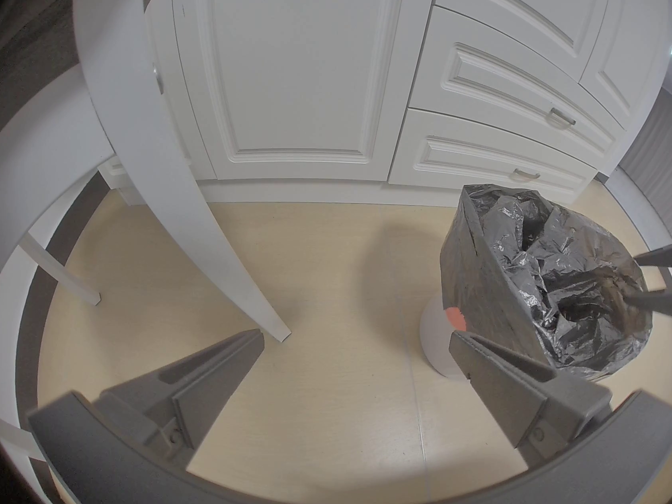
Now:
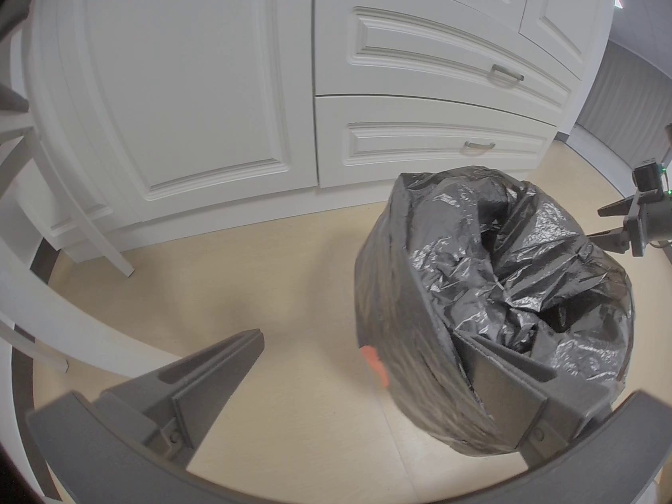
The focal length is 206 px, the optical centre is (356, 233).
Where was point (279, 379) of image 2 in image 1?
[329, 338]
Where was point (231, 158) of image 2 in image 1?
[322, 142]
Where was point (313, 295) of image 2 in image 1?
[367, 274]
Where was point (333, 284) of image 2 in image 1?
[386, 267]
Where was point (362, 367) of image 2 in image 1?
[401, 340]
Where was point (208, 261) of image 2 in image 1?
[274, 227]
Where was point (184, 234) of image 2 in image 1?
[252, 199]
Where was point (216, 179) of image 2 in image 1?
[302, 157]
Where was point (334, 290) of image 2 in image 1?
[386, 273]
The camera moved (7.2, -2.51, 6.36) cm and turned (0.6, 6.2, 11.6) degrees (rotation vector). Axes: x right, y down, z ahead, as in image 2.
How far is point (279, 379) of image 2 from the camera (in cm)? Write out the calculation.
In image 1: (329, 338)
Lens distortion: too large to triangulate
Estimated depth ≈ 25.9 cm
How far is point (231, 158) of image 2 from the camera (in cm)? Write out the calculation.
In image 1: (322, 142)
Lens distortion: too large to triangulate
Estimated depth ≈ 30.7 cm
